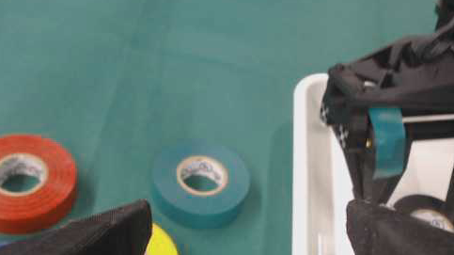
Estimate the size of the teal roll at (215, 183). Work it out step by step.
True span ≈ 6.8 cm
Endpoints: (153, 183), (249, 183)
Span in the image = 249 - 153 = 96 px
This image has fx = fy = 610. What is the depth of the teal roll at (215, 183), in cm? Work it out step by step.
Depth = focal length * true span / span in the image = 610 * 6.8 / 96 = 43.2 cm
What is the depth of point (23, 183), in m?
0.42
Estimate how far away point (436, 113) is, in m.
0.33
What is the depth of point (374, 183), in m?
0.35
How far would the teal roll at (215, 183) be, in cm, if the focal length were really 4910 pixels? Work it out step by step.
Depth = focal length * true span / span in the image = 4910 * 6.8 / 96 = 347.8 cm
